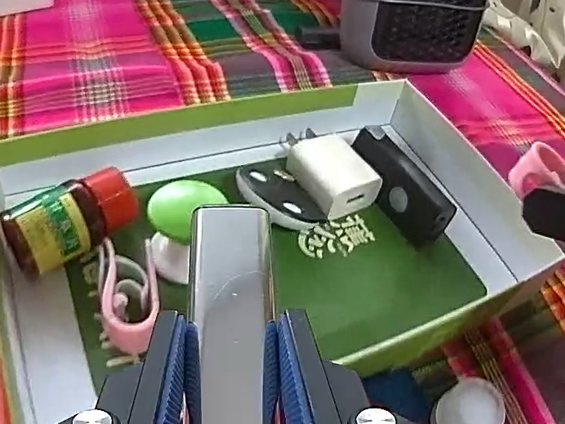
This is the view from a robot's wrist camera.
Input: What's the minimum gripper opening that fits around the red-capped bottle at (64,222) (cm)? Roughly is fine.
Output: 3 cm.
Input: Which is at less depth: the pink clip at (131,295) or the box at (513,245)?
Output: The pink clip.
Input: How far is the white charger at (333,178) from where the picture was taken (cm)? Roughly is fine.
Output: 24 cm.
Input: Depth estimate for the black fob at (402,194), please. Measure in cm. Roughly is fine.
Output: 24 cm.
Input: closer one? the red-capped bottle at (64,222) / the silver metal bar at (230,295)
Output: The silver metal bar.
